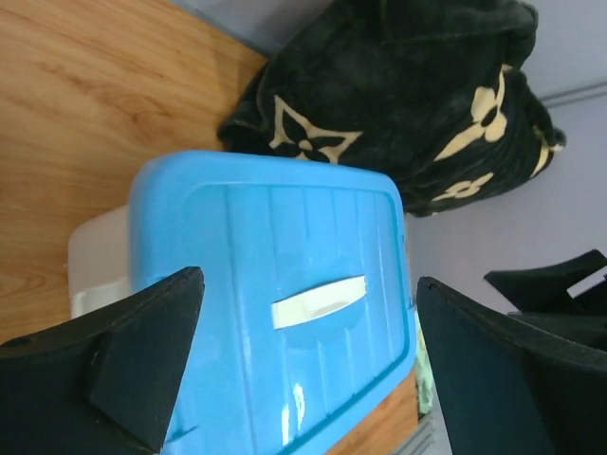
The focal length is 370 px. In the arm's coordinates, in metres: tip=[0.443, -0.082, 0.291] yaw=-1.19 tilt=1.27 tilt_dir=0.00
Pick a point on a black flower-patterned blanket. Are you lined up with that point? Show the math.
Black flower-patterned blanket: at (410, 90)
Spot straight below the gripper: (85, 288)
Gap right in the picture ≈ 0.248 m
Gap up in the picture ≈ 0.238 m
Picture right, in the arm's axes = (cos(yaw), sin(yaw)) = (cos(-1.19), sin(-1.19)) = (0.372, -0.928)
Picture up, in the arm's axes = (-sin(yaw), cos(yaw)) = (0.928, 0.372)
Move = gap right × picture right + gap up × picture up = 0.248 × (0.372, -0.928) + 0.238 × (0.928, 0.372) = (0.313, -0.142) m
New position = tip + move = (0.443, -0.082) + (0.313, -0.142) = (0.756, -0.224) m
Distance to move = √(0.313² + (-0.142)²) = 0.344 m
Lined up (within 0.02 m)? 0.344 ≥ 0.02, so no
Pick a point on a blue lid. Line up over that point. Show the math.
Blue lid: at (272, 227)
Spot straight below the gripper: (85, 288)
Gap right in the picture ≈ 0.074 m
Gap up in the picture ≈ 0.047 m
Picture right, in the arm's axes = (cos(yaw), sin(yaw)) = (cos(-1.19), sin(-1.19)) = (0.372, -0.928)
Picture up, in the arm's axes = (-sin(yaw), cos(yaw)) = (0.928, 0.372)
Move = gap right × picture right + gap up × picture up = 0.074 × (0.372, -0.928) + 0.047 × (0.928, 0.372) = (0.071, -0.051) m
New position = tip + move = (0.443, -0.082) + (0.071, -0.051) = (0.514, -0.133) m
Distance to move = √(0.071² + (-0.051)²) = 0.087 m
Already lined up (within 0.02 m)? 0.087 ≥ 0.02, so no
